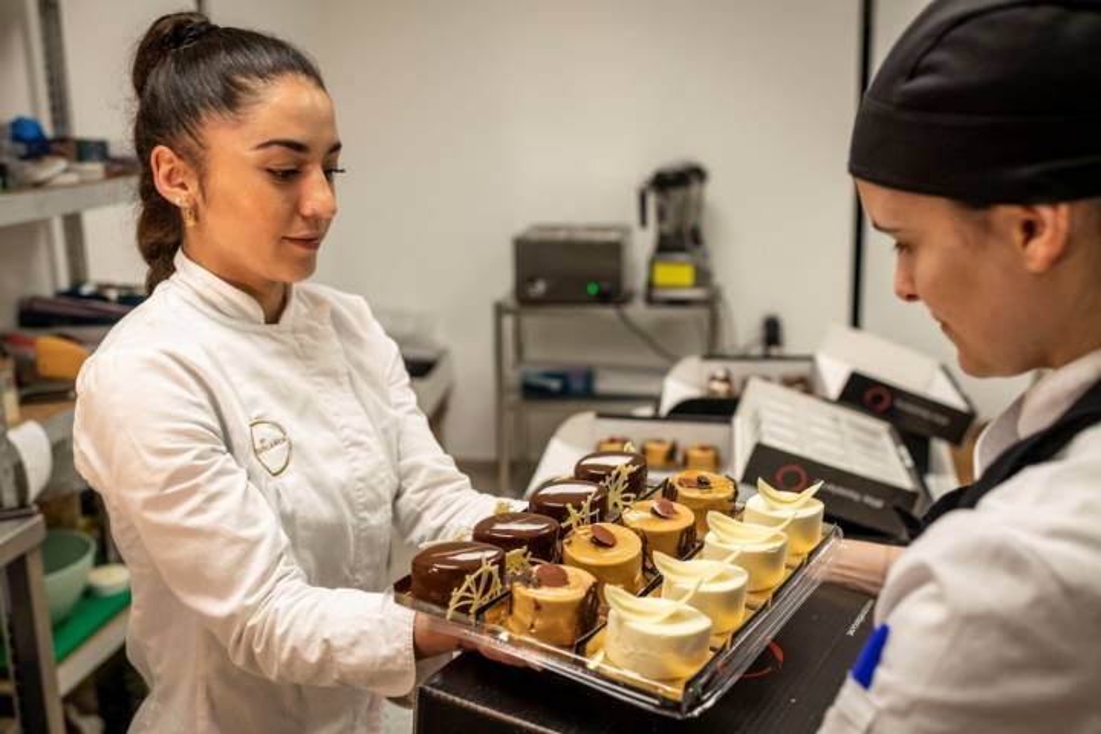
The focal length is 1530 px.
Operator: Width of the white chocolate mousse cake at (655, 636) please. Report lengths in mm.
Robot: 72 mm
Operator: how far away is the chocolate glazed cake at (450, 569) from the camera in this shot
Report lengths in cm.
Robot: 111.1 cm
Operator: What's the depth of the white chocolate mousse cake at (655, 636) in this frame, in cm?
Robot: 104.0 cm
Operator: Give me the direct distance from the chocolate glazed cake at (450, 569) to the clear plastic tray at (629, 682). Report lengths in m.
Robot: 0.161 m
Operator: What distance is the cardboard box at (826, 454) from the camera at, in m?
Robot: 1.804 m
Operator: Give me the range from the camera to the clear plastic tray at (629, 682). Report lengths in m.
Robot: 1.038 m
